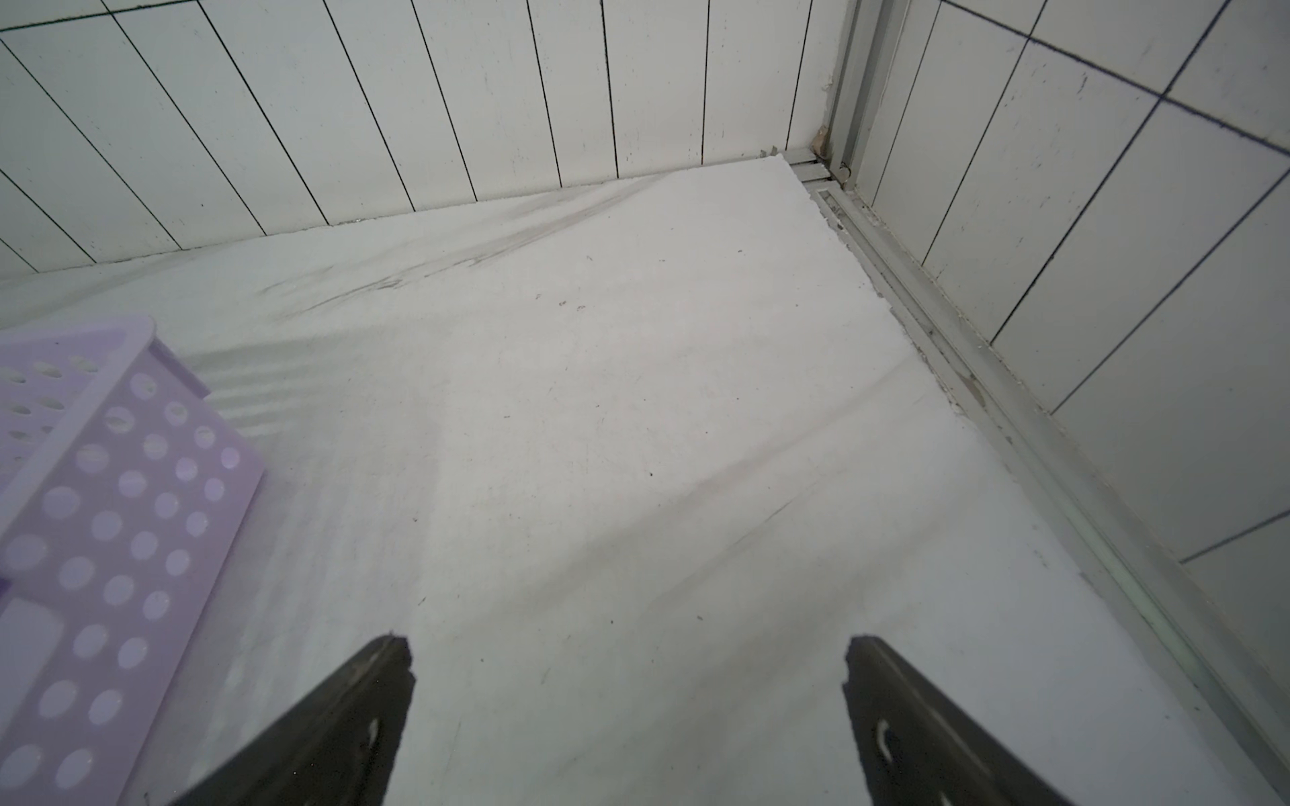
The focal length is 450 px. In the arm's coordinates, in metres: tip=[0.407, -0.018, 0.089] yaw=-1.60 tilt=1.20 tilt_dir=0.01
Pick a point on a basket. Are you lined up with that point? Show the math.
Basket: at (127, 471)
Going straight down, the gripper lands at: (647, 728)
Error right in the image: about -0.175 m
Error up in the image: about 0.059 m
Image right, in the arm's axes = (cos(yaw), sin(yaw)) = (cos(-1.60), sin(-1.60)) = (-0.029, -1.000)
Image up, in the arm's axes = (-sin(yaw), cos(yaw)) = (1.000, -0.029)
Move = error right * image right + error up * image up = -0.175 * (-0.029, -1.000) + 0.059 * (1.000, -0.029) = (0.064, 0.173) m
Target = tip + move = (0.407, -0.018) + (0.064, 0.173) = (0.471, 0.155) m
Distance to move = sqrt(0.064^2 + 0.173^2) = 0.184 m
Lined up (within 0.02 m)? 0.184 >= 0.02, so no
